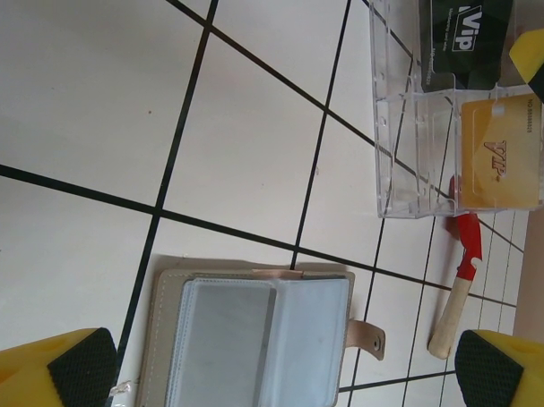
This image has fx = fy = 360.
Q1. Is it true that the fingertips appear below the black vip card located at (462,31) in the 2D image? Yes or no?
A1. Yes.

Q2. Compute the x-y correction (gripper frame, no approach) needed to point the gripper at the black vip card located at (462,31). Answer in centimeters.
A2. The sideways and vertical offset from the gripper's axis to the black vip card located at (462,31) is 13 cm to the right and 8 cm up.

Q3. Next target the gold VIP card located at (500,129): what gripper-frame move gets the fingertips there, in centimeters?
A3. 17 cm to the right, 1 cm up and 21 cm forward from the fingertips.

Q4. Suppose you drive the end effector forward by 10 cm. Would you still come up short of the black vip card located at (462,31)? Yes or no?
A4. yes

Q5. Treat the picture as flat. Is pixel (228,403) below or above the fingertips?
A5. In the picture, pixel (228,403) is below the fingertips.

